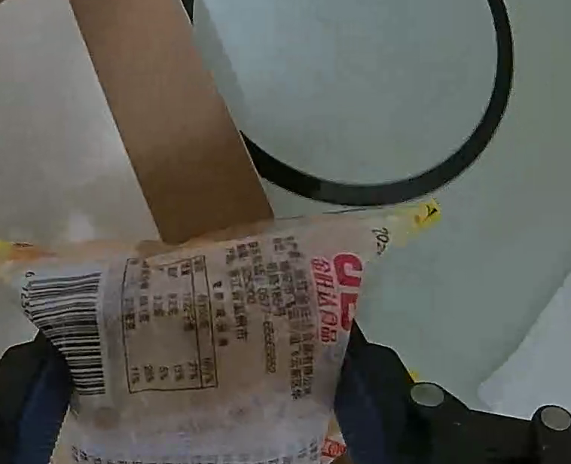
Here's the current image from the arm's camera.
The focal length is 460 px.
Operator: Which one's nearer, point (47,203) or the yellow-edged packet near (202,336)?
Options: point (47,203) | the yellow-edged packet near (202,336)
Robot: the yellow-edged packet near (202,336)
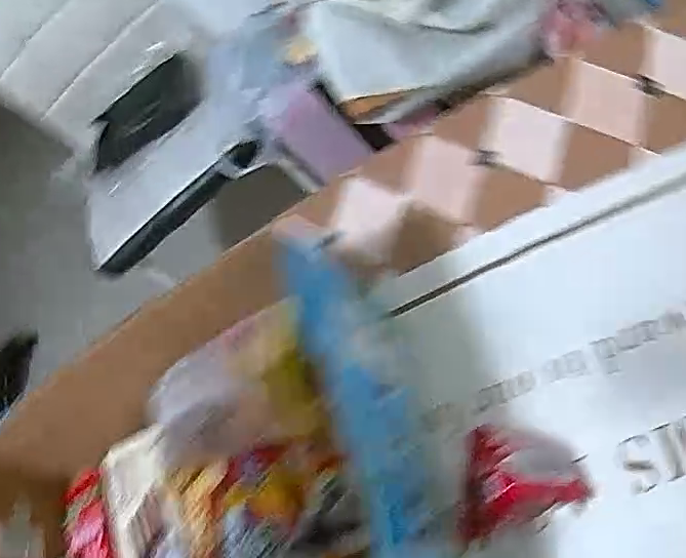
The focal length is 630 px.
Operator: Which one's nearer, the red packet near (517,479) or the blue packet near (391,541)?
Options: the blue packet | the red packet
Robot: the blue packet
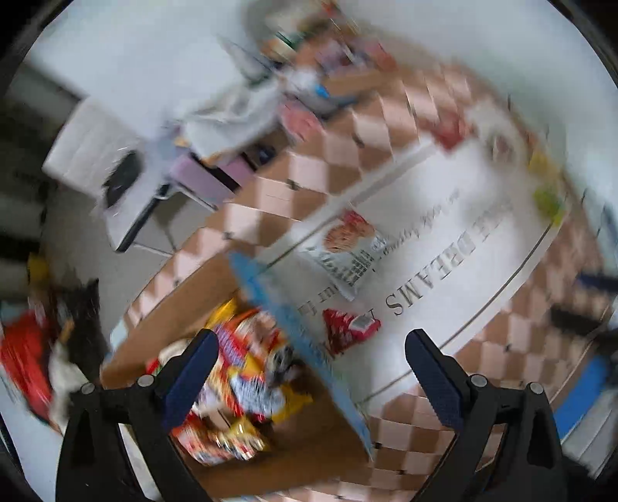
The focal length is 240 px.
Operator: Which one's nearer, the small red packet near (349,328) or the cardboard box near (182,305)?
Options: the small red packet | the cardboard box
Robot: the cardboard box
